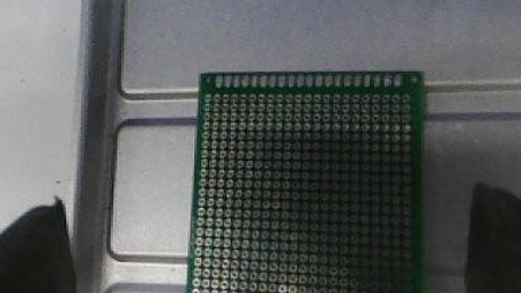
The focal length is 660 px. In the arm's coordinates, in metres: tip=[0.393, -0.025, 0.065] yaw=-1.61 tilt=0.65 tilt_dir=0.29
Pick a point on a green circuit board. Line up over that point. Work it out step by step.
Green circuit board: pixel (304, 230)
Spot straight below the gripper: (327, 243)
Error right in the picture ≈ -0.005 m
Error up in the picture ≈ 0.004 m
Picture right, in the arm's axes = (cos(yaw), sin(yaw)) = (cos(-1.61), sin(-1.61)) = (-0.039, -0.999)
Picture up, in the arm's axes = (-sin(yaw), cos(yaw)) = (0.999, -0.039)
Move = error right × picture right + error up × picture up = -0.005 × (-0.039, -0.999) + 0.004 × (0.999, -0.039) = (0.004, 0.005) m
Target = tip + move = (0.393, -0.025) + (0.004, 0.005) = (0.397, -0.020) m
Length of the move = √(0.004² + 0.005²) = 0.006 m
Already lined up (within 0.02 m)? 0.006 < 0.02, so yes
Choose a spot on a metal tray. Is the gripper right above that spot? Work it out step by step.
Metal tray: pixel (100, 164)
Spot straight below the gripper: (327, 243)
Error right in the picture ≈ -0.064 m
Error up in the picture ≈ 0.024 m
Picture right, in the arm's axes = (cos(yaw), sin(yaw)) = (cos(-1.61), sin(-1.61)) = (-0.039, -0.999)
Picture up, in the arm's axes = (-sin(yaw), cos(yaw)) = (0.999, -0.039)
Move = error right × picture right + error up × picture up = -0.064 × (-0.039, -0.999) + 0.024 × (0.999, -0.039) = (0.026, 0.063) m
Target = tip + move = (0.393, -0.025) + (0.026, 0.063) = (0.419, 0.038) m
Length of the move = √(0.026² + 0.063²) = 0.068 m
Lined up (within 0.02 m)? 0.068 ≥ 0.02, so no
